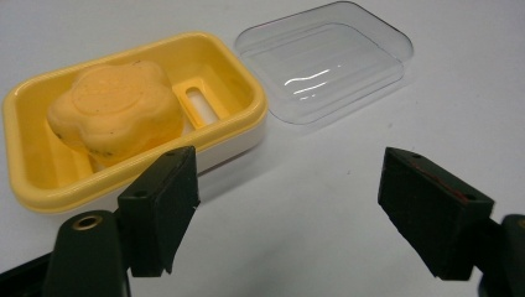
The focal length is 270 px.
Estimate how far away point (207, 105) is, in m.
0.187
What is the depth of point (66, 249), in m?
0.055
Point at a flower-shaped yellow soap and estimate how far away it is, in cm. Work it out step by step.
Location: (115, 116)
Opposite edges: (57, 135), (170, 86)
Apparent span = √((170 − 57)² + (135 − 86)²) = 123 px
Real span ≈ 6.0 cm
Depth = focal length × real span ÷ apparent span = 270 × 6.0 ÷ 123 = 13.2 cm
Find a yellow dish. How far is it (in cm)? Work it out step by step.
Location: (45, 175)
Opposite edges: (8, 156), (258, 82)
Apparent span = √((258 − 8)² + (156 − 82)²) = 261 px
Real span ≈ 12.8 cm
Depth = focal length × real span ÷ apparent span = 270 × 12.8 ÷ 261 = 13.2 cm
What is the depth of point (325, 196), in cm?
15.7
